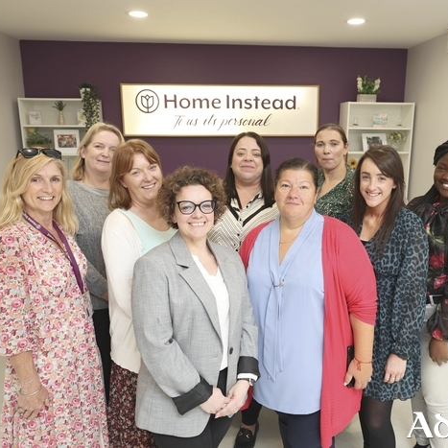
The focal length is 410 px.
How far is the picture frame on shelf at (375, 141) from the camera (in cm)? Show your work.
Endpoints: (362, 142), (386, 142)
Physical span ≈ 31.3 cm
Span in pixels = 386 − 362 = 24 px
Distance from the camera = focal length × physical span / span in pixels = 410 × 31.3 / 24 = 534.7 cm
